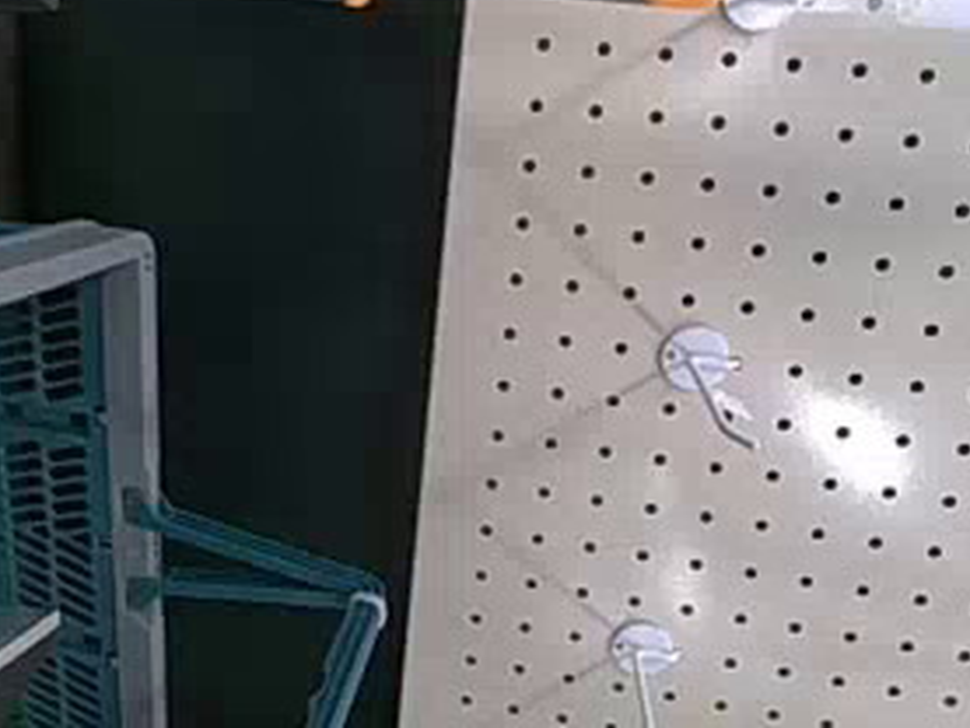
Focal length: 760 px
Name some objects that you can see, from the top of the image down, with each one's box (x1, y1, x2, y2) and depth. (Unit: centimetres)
- white pegboard hook: [658, 326, 760, 452]; 38.7 cm
- white pegboard hook: [609, 620, 683, 728]; 42.9 cm

